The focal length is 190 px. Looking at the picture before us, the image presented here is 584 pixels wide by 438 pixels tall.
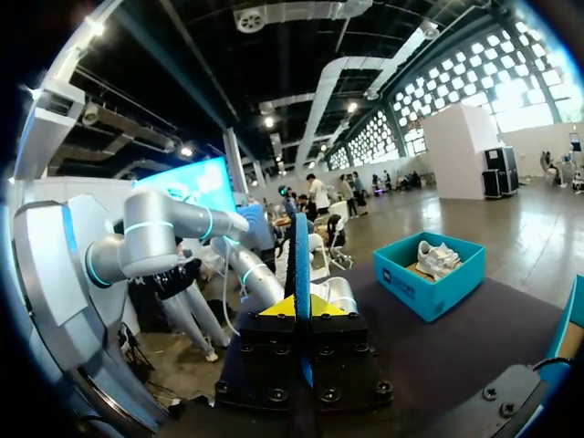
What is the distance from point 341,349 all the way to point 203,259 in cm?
453.5

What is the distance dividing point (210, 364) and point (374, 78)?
8.244 m

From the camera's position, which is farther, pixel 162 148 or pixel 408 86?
pixel 408 86

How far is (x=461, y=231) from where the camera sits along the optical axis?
2.470 m

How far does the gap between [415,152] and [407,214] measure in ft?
12.166

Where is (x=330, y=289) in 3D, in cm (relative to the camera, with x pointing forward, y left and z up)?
(55.9, -7.9, -19.9)

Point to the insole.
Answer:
(301,247)

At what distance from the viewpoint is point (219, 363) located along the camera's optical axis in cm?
133.0

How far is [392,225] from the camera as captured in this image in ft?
13.234

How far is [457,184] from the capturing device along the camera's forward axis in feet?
13.910

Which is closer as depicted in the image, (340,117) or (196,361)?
(196,361)

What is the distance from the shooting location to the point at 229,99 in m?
4.935

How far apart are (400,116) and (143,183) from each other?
849.1 centimetres

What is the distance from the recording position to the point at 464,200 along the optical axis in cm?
401.4

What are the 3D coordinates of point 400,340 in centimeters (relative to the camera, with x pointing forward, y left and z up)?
(41.5, -26.5, -32.4)

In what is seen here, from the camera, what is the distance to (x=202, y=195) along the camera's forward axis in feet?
5.469

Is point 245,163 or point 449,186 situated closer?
point 449,186

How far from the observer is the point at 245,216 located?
10.330 feet
